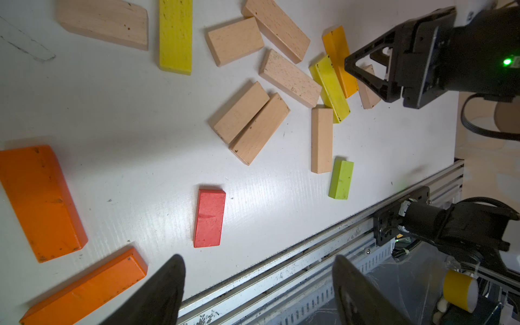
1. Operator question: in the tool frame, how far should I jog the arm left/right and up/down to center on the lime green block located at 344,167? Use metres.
Right 0.136 m / down 0.050 m.
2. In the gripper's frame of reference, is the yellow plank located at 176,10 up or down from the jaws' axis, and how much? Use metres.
Up 0.129 m.
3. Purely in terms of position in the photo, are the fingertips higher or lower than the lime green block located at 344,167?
Lower.
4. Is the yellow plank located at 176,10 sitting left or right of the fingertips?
Left.
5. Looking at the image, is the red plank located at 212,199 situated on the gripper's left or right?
Left.
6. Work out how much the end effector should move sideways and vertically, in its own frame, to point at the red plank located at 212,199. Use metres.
Left 0.052 m / down 0.038 m.
